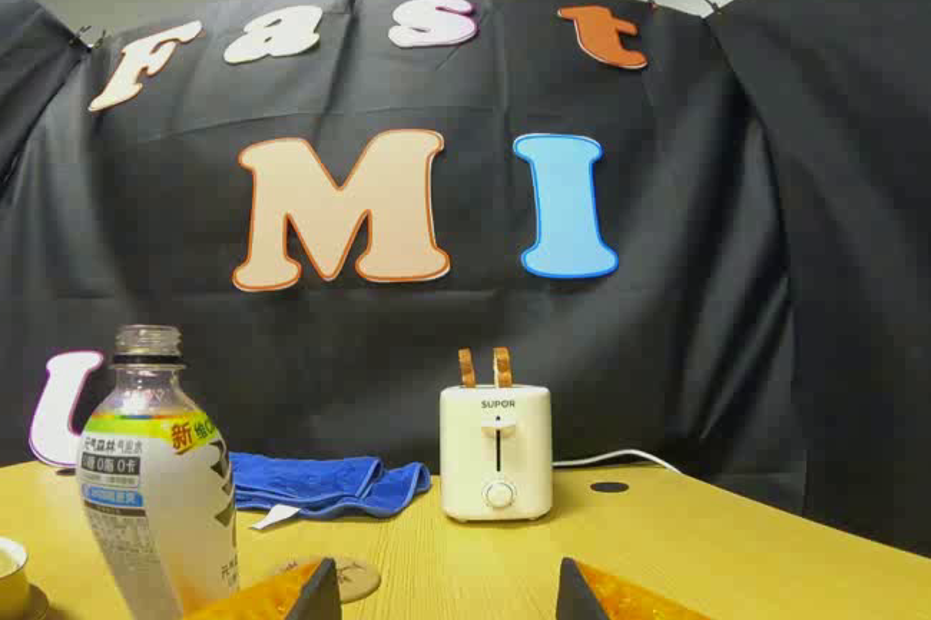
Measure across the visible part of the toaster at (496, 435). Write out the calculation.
True size ≈ 13.4 cm
Edges: (439, 435), (552, 435)
Apparent size = 552 − 439 = 113 px
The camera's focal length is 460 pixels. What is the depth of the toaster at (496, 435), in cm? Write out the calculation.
Depth = focal length × true size ÷ apparent size = 460 × 13.4 ÷ 113 = 54.5 cm
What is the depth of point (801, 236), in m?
0.73
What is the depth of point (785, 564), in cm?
30.7
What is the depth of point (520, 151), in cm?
77.0
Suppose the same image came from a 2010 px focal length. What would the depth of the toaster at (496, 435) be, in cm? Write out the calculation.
Depth = focal length × true size ÷ apparent size = 2010 × 13.4 ÷ 113 = 238.4 cm
